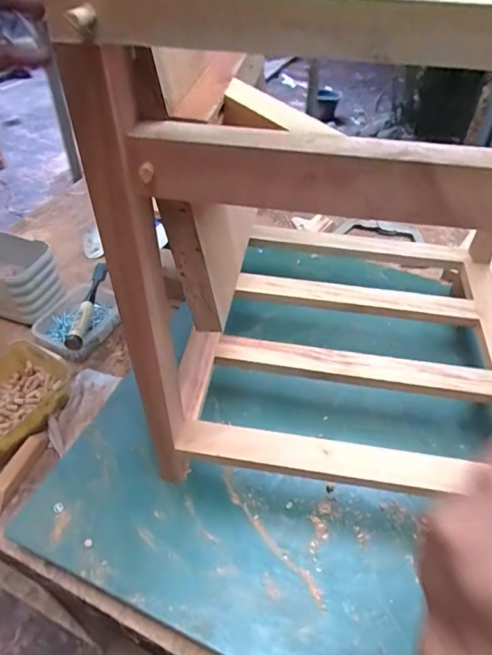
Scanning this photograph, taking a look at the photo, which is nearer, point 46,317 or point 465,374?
point 465,374

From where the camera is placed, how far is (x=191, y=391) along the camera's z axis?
1.802 feet

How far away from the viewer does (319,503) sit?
54.5 centimetres

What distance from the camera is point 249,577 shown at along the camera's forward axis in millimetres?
492

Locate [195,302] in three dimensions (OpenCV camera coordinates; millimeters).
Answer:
(-44, -22, 395)

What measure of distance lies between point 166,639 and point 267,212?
82.4cm

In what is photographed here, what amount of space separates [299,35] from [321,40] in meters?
0.014

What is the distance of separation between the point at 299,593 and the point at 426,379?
29.3 cm

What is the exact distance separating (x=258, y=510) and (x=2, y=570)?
0.946 metres

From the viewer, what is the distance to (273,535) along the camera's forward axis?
1.720 ft

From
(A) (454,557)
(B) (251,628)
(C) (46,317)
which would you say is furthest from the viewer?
(C) (46,317)

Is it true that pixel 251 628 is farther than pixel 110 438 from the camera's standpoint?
No

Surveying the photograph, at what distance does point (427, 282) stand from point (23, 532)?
2.601 feet

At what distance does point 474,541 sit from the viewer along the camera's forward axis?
196 millimetres

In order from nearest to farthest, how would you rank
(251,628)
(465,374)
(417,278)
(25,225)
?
1. (251,628)
2. (465,374)
3. (417,278)
4. (25,225)

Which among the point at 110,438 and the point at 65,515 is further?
the point at 110,438

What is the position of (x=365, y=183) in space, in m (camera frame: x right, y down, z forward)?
(0.069, -0.083, 0.262)

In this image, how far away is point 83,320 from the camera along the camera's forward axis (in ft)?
2.364

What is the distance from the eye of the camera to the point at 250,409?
0.630 meters

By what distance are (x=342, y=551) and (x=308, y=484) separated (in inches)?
3.25

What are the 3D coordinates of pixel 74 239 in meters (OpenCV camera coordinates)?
(-0.358, -0.183, 0.946)

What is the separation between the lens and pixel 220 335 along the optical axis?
2.023 ft

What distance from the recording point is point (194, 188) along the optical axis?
0.292m
